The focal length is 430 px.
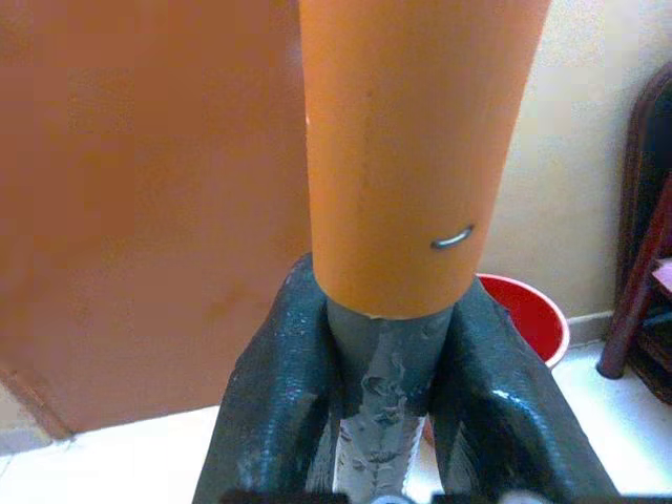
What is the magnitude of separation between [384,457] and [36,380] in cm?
109.9

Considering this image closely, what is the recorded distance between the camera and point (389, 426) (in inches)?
3.09

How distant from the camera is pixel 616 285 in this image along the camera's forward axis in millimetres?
908

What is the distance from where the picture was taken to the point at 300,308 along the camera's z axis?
6.9 cm

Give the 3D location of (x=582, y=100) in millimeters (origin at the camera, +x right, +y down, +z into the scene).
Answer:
(410, -256, 721)

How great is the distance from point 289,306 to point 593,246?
100.6 cm

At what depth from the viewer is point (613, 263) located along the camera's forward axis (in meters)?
0.94

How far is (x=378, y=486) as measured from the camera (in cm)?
9.4

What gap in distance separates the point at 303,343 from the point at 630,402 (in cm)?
105.7

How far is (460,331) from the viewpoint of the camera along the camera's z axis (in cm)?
6.8

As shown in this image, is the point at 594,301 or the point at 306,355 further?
the point at 594,301

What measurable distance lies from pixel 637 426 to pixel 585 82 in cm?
66.5

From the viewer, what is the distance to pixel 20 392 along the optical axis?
36.62 inches

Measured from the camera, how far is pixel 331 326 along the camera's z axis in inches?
2.75

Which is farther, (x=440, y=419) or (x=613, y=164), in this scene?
(x=613, y=164)

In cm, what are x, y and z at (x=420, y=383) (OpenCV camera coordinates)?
(1.3, 2.2, 7.1)

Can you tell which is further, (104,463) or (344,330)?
(104,463)

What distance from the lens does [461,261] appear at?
0.193ft

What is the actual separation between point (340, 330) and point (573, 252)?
0.99m

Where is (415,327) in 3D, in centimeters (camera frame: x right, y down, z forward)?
(1.1, 1.1, 6.2)
